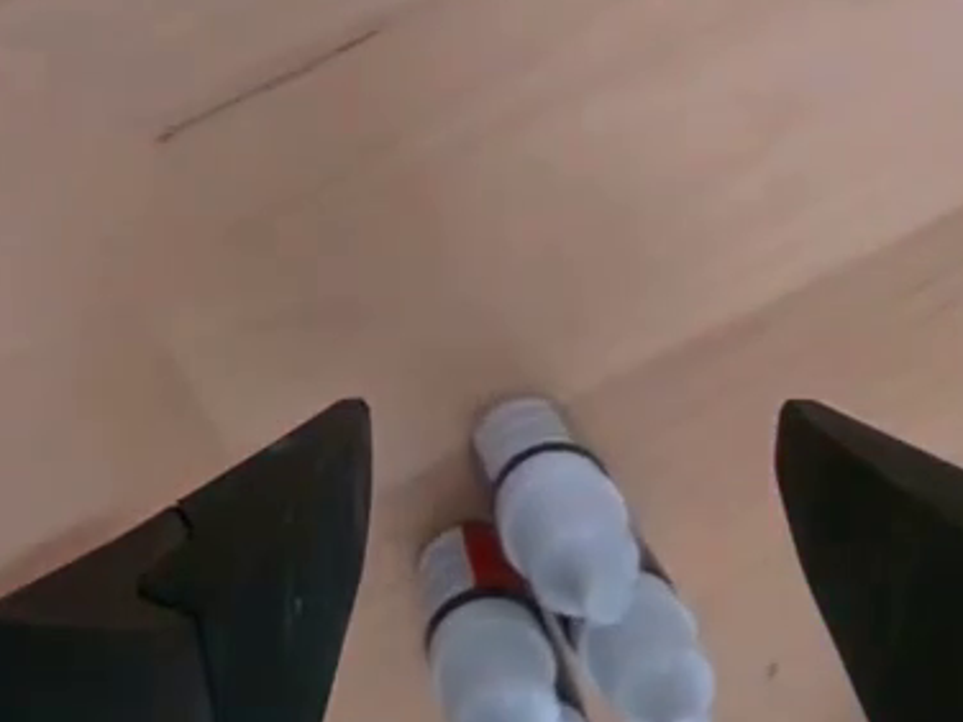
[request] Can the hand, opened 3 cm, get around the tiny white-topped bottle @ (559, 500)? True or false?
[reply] True
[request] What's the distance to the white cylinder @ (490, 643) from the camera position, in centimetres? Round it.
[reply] Approximately 11 cm
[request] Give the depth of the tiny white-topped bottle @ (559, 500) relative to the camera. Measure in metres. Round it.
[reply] Approximately 0.11 m
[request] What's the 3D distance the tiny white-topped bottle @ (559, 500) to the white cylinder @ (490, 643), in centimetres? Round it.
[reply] Approximately 2 cm
